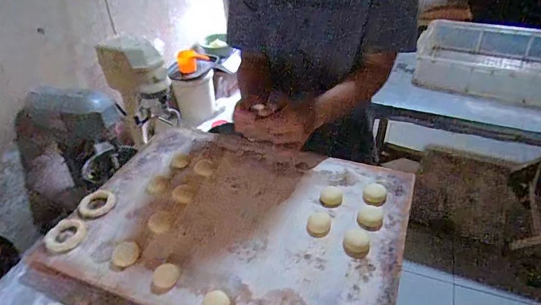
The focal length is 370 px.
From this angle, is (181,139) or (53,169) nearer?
(181,139)

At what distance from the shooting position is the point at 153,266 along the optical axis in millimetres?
626

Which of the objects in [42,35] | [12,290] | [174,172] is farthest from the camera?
[42,35]

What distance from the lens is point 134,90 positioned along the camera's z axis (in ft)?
7.399

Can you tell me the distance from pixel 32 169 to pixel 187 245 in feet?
5.310

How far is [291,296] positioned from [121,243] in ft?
1.078

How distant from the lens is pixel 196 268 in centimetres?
61.5

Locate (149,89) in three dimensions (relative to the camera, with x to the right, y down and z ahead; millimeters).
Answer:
(-736, -382, 2255)

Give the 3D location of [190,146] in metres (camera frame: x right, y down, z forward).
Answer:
(-0.192, -0.014, 0.892)

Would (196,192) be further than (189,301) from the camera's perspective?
Yes

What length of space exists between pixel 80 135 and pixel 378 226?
1.718m

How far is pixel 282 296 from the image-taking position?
0.558 meters

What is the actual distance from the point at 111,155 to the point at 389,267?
1776 millimetres

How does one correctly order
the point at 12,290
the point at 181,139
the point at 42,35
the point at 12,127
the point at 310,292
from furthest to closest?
the point at 42,35
the point at 12,127
the point at 181,139
the point at 12,290
the point at 310,292

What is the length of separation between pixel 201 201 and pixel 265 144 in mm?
196

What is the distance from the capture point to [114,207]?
74.9 centimetres

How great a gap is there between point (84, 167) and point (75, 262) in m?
1.485

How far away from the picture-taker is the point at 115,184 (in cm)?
80.5

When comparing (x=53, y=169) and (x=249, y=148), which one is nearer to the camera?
(x=249, y=148)

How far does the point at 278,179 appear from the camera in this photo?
75.6cm

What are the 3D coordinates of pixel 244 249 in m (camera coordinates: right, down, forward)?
(-0.044, 0.167, 0.633)

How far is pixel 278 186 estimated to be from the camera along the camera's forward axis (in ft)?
2.450

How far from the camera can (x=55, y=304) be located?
0.626 meters
